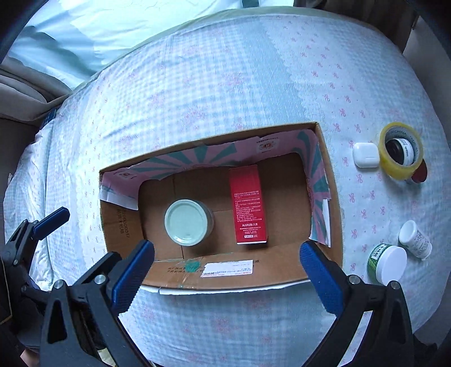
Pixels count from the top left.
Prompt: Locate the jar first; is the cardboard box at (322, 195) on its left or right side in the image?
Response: Right.

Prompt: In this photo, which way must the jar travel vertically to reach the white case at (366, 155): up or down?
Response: Up.

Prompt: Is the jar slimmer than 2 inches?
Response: Nope.

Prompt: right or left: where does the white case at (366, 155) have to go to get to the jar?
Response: Left.

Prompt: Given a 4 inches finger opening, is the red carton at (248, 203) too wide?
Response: Nope.

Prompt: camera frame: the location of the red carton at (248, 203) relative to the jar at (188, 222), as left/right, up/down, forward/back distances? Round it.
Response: Right 3 inches, up 1 inch, back 1 inch.

